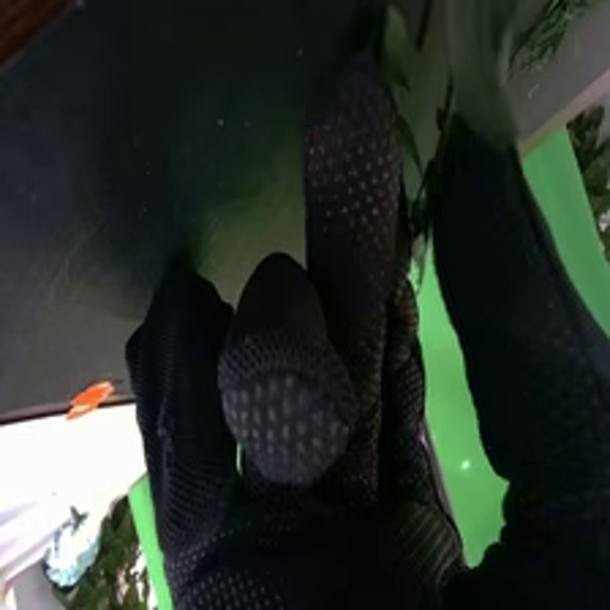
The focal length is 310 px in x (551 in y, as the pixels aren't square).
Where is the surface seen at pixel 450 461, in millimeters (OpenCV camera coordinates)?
(574, 359, 1232)

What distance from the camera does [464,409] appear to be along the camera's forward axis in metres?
1.228

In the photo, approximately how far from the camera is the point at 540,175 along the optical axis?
1177 millimetres

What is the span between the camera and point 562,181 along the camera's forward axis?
1165mm

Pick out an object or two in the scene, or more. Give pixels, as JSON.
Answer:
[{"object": "green stem", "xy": [396, 55]}]

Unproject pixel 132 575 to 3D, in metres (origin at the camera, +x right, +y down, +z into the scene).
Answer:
(-1.540, 1.344, 2.668)

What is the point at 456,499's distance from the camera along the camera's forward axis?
1.229 metres

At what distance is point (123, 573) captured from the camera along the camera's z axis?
8.495 ft

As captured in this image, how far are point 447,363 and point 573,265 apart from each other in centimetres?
49.5

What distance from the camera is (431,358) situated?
1247 mm

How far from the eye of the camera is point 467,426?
1.226m

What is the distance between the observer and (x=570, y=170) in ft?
3.818
